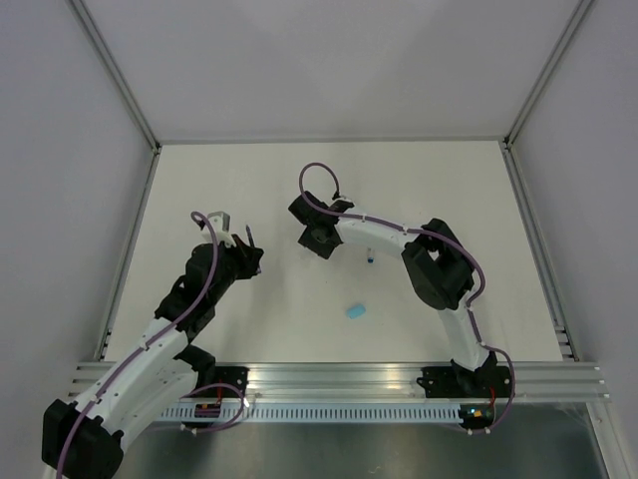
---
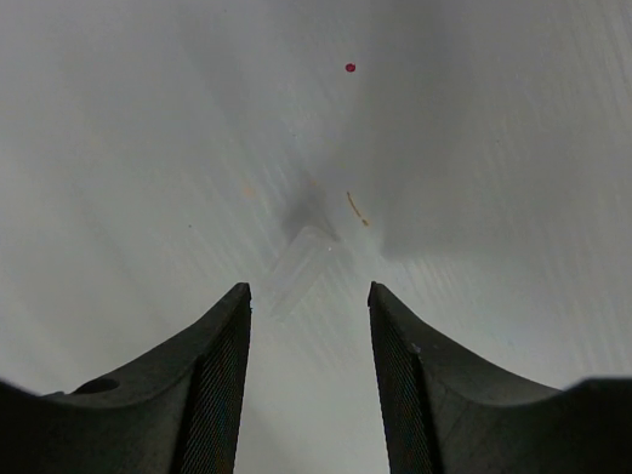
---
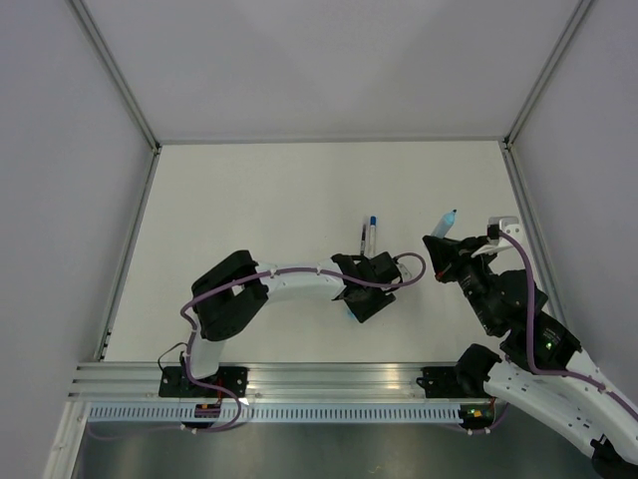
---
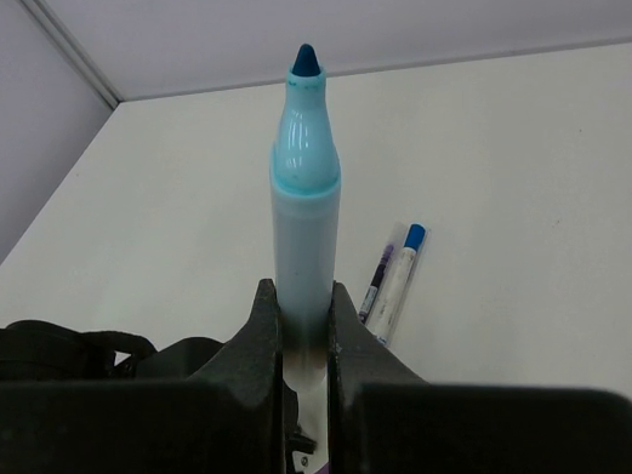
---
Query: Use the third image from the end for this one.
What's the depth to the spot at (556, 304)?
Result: Maybe 6.0 inches.
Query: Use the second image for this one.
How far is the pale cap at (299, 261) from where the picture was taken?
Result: Around 6.8 inches.
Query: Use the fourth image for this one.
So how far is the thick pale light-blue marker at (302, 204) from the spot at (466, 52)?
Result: Somewhere around 27.1 inches.
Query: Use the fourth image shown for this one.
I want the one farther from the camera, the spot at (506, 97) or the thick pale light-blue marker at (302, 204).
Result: The spot at (506, 97), I'd say.
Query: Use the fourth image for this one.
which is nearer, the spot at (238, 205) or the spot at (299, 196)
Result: Should be the spot at (299, 196).
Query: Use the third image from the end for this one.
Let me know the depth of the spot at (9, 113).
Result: 7.1 inches, roughly.
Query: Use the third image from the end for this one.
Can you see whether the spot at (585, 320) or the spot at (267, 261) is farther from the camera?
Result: The spot at (267, 261) is farther.
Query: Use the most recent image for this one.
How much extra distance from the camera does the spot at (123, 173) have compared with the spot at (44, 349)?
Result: 22.8 inches, approximately.
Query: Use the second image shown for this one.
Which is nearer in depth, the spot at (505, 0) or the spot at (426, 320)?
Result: Pretty sure it's the spot at (505, 0).
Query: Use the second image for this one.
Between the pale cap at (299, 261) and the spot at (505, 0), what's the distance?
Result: The distance is about 4.1 inches.
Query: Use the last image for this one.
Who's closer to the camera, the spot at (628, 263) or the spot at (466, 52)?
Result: The spot at (628, 263) is closest.
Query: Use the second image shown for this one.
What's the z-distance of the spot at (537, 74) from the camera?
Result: The camera is 4.8 inches from the spot at (537, 74).
